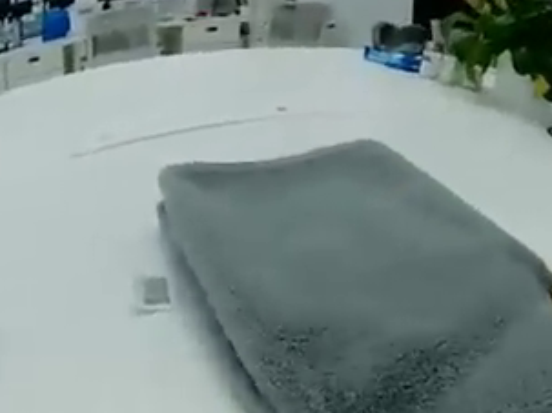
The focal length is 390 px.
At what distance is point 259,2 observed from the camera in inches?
118.21

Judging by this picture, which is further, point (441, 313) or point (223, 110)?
point (223, 110)

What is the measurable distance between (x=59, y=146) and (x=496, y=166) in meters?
0.469

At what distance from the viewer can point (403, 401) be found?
117 millimetres

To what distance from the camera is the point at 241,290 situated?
0.533 ft

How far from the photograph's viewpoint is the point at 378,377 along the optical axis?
0.125 meters

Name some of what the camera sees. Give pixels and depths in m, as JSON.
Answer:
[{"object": "green potted plant", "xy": [545, 35], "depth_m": 0.526}, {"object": "grey terry-cloth towel", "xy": [447, 322], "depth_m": 0.148}]

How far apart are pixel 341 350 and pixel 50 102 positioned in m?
0.644

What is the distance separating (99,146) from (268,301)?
0.292 metres

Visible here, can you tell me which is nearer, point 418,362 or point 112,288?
point 418,362

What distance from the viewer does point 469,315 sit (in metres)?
0.152

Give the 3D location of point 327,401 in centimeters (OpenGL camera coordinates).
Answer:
(1.6, -6.6, -11.8)

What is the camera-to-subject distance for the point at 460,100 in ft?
2.076

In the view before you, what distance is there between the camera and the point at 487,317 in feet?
0.494

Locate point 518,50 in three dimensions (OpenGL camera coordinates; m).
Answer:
(0.412, 0.306, -0.558)

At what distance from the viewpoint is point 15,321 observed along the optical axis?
16.5 centimetres

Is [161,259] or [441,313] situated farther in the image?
[161,259]

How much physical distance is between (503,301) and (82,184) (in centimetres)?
30.9
